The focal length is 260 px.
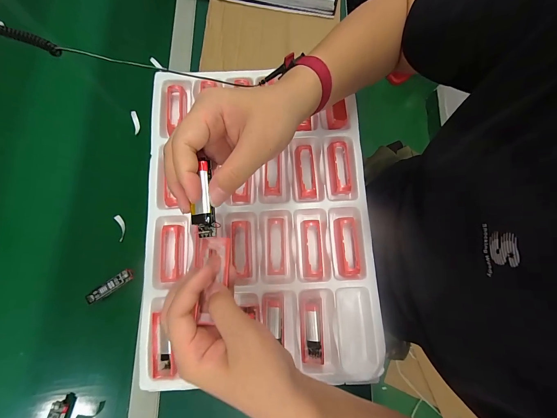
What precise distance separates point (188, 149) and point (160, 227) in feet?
0.691

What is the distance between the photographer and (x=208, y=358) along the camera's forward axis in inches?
7.70

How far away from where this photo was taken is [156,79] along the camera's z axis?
1.342 ft

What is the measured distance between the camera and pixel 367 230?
14.27 inches

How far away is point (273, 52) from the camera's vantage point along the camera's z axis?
1.659ft

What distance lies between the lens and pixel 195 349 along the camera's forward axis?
0.198 metres

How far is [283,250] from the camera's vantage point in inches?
14.32

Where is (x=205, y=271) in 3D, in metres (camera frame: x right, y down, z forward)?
(-0.063, 0.054, 0.220)

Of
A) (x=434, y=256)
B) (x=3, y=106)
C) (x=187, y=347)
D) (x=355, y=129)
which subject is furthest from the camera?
(x=3, y=106)

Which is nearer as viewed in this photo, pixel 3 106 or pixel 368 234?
pixel 368 234

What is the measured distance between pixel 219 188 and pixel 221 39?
41.6 centimetres

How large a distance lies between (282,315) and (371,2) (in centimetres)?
41.4

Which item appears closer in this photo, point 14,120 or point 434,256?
point 434,256

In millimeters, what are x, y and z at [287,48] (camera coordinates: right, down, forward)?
(18, -319, 507)

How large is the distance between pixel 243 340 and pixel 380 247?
28.3 cm

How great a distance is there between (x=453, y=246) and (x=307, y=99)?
276 millimetres

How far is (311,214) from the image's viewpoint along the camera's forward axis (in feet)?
1.256

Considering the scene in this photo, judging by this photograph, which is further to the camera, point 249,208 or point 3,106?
point 3,106

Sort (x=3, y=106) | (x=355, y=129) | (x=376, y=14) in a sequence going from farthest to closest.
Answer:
(x=3, y=106) → (x=355, y=129) → (x=376, y=14)

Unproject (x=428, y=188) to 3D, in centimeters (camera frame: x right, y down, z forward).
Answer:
(20.5, -2.8, 35.0)

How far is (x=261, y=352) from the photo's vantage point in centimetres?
19.6

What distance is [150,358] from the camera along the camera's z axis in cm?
32.7

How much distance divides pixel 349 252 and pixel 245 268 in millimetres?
144
